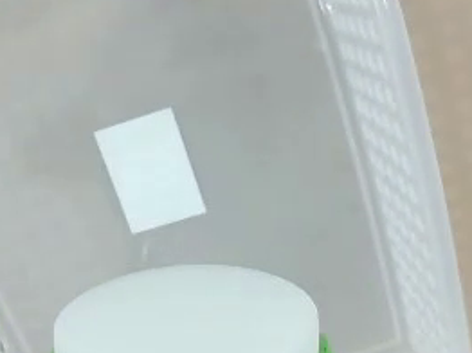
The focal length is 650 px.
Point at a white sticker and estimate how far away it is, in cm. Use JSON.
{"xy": [150, 171], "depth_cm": 28.2}
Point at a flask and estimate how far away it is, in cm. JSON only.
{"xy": [179, 348], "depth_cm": 12.1}
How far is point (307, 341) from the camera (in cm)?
12.4
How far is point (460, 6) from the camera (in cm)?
25.2
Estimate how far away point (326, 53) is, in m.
0.262
